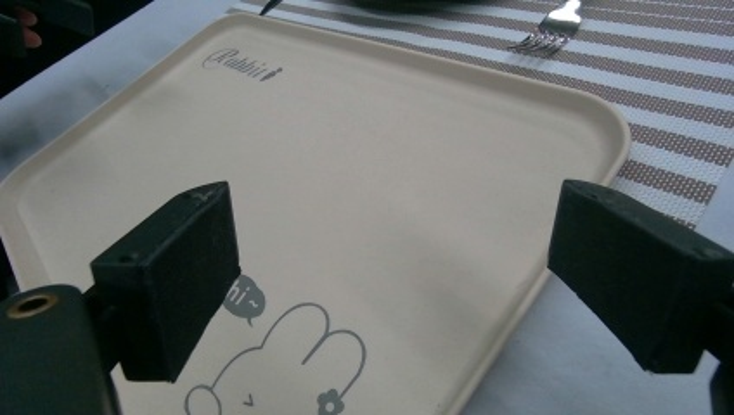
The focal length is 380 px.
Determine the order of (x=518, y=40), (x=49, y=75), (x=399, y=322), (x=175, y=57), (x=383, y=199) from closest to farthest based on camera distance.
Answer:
1. (x=399, y=322)
2. (x=383, y=199)
3. (x=518, y=40)
4. (x=175, y=57)
5. (x=49, y=75)

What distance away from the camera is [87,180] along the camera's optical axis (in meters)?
0.289

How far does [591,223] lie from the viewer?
9.1 cm

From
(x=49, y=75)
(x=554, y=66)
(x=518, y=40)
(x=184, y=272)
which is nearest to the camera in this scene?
(x=184, y=272)

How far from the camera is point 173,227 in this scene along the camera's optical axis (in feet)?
0.240

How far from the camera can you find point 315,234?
197 mm

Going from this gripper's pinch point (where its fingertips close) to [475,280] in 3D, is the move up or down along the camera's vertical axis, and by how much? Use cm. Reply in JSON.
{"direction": "down", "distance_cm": 2.5}

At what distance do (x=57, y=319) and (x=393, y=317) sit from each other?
122mm

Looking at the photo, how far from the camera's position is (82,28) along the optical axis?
1.057ft

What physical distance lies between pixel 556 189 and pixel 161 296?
16.5 centimetres

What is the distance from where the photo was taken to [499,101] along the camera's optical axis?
0.701 ft

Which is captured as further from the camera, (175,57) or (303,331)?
(175,57)

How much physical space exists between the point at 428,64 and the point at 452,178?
0.093 metres

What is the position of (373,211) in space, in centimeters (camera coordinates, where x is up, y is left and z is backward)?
(-0.2, -0.3, -19.5)

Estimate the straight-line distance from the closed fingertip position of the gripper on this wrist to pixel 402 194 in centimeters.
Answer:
8.5

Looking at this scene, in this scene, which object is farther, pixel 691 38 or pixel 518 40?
pixel 518 40

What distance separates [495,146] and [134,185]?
0.246 meters

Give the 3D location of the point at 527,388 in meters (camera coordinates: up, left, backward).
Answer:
(-0.064, -0.057, -0.132)

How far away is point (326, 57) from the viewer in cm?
29.3

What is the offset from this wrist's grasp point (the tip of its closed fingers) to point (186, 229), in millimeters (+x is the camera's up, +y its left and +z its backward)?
(2, 44, 39)

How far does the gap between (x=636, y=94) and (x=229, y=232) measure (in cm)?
21.3

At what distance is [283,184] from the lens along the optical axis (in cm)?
22.6

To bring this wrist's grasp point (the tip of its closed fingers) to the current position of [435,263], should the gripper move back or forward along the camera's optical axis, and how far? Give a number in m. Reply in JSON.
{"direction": "forward", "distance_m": 0.056}

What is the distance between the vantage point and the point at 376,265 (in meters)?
0.176

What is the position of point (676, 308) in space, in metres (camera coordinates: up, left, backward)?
(-0.019, -0.059, -0.071)
